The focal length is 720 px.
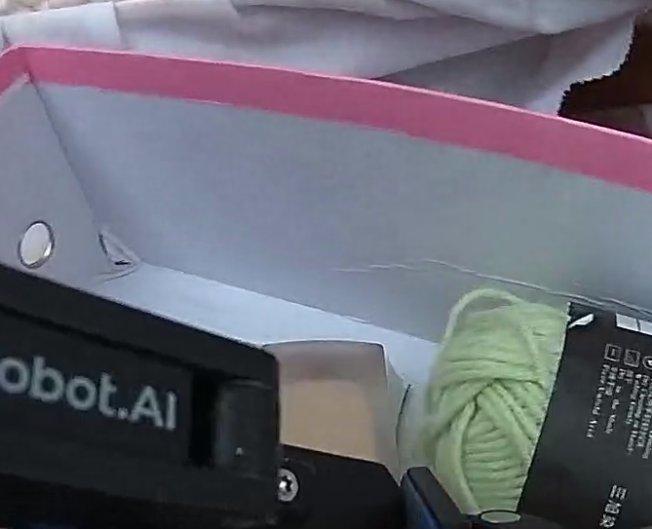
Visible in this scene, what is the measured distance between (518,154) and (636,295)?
0.052 metres

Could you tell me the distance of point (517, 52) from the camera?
22.6 cm

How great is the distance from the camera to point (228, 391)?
0.070m

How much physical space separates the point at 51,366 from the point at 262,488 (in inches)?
0.94

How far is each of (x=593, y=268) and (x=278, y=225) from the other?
102 millimetres

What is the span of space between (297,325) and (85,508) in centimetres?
20.1

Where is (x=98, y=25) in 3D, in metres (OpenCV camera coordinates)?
(-0.084, -0.090, 0.252)

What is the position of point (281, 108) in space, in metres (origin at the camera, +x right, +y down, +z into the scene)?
(-0.012, -0.043, 0.198)

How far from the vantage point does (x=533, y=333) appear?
0.556ft

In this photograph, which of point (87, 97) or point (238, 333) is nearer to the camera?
point (87, 97)

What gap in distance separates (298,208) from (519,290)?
7.2 cm

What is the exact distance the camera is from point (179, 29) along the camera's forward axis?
25.2cm

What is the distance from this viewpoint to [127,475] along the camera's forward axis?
6.2 cm

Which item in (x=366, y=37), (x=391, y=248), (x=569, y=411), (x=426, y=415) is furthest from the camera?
(x=366, y=37)

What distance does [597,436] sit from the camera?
15.3cm

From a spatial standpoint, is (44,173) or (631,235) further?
(44,173)

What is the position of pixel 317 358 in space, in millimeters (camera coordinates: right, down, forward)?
(-2, 18, 142)

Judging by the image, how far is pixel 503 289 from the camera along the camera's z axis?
0.688 ft

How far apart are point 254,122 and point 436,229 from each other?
60mm

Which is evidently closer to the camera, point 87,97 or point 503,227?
point 503,227

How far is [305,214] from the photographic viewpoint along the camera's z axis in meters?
0.227

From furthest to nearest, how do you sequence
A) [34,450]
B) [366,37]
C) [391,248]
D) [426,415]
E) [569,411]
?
[366,37] → [391,248] → [426,415] → [569,411] → [34,450]

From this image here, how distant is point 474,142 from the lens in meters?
0.179
